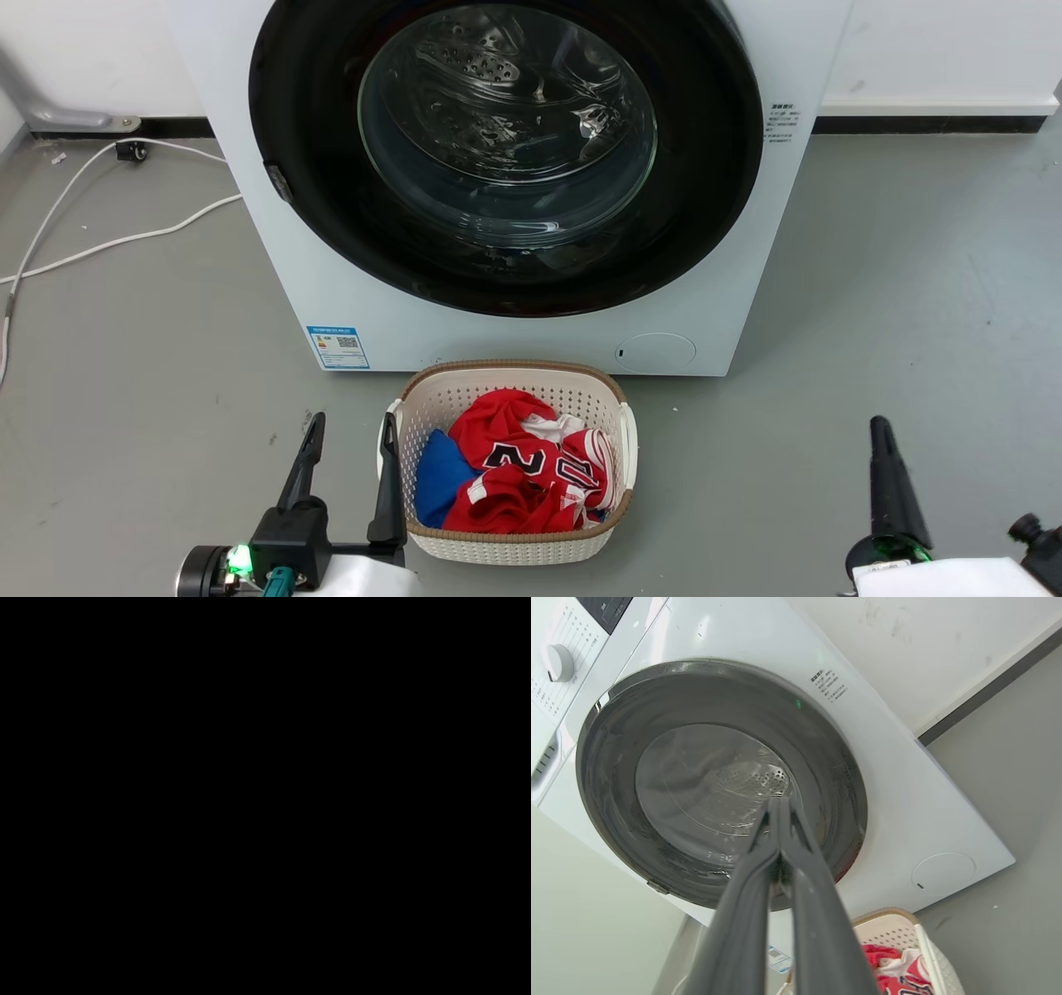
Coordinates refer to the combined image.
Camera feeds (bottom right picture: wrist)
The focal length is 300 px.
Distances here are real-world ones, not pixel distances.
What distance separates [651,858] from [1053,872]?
2.390 feet

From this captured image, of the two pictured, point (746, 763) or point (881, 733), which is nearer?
point (881, 733)

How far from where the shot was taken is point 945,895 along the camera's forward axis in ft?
2.037

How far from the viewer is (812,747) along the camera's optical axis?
41.4cm

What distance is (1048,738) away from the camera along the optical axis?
2.391ft

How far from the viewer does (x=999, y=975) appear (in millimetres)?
502

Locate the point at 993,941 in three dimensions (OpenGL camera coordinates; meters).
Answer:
(0.337, -0.248, -0.540)

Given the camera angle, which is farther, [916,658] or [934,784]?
[916,658]

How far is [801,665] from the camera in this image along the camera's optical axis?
0.402 metres

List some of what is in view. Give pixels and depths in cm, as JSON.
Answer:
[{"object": "door", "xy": [616, 756], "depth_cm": 46.2}]

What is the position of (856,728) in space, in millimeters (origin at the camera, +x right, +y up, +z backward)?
(85, 98, -446)

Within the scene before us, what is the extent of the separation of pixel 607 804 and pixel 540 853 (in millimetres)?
935

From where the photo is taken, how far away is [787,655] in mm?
397

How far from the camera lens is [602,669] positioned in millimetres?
419

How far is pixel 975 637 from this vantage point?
90.4 cm

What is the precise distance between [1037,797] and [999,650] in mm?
516

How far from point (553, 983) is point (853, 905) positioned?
105.9 centimetres
